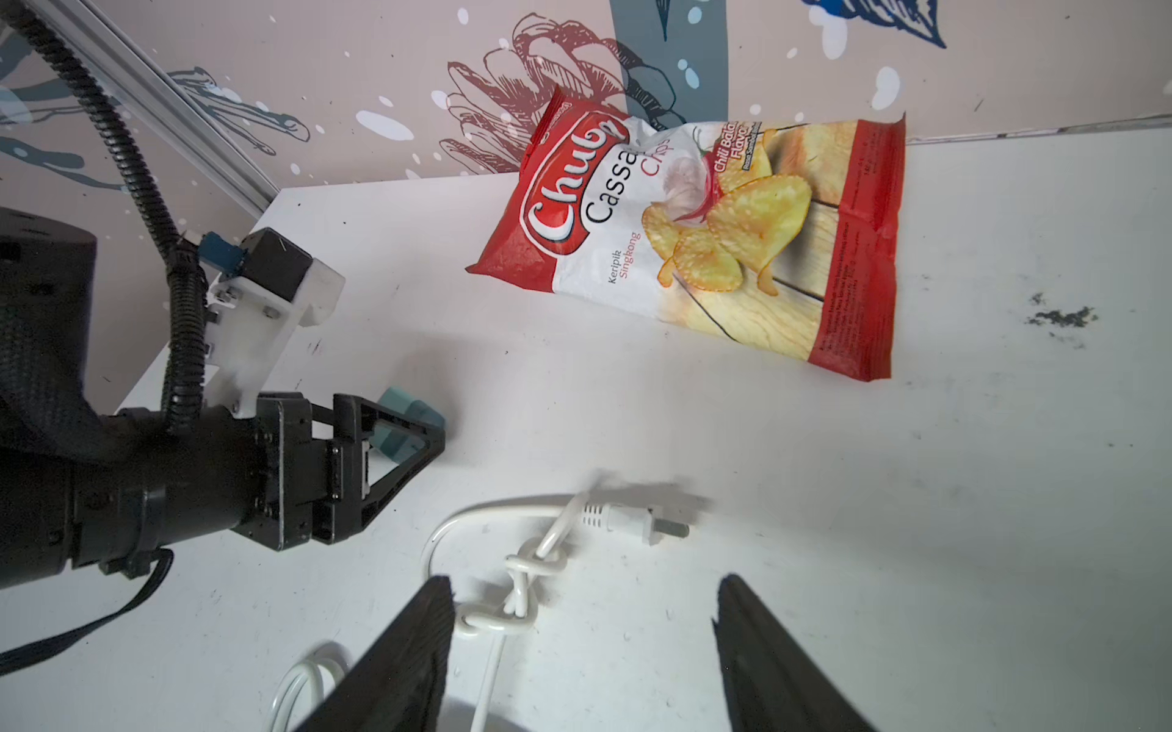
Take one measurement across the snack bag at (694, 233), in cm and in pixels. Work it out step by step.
Actual span ≈ 26.3 cm
Edge pixels: (503, 215), (894, 252)
Span in pixels = √((894 - 503)² + (252 - 215)²) = 393 px
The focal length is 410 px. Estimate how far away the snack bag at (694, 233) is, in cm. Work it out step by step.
Depth = focal length × actual span / span in pixels = 410 × 26.3 / 393 = 27.4 cm
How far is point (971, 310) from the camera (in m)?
0.240
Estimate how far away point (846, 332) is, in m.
0.235
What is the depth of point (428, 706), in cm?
8.1
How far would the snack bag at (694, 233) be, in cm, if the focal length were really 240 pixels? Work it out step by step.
Depth = focal length × actual span / span in pixels = 240 × 26.3 / 393 = 16.1 cm
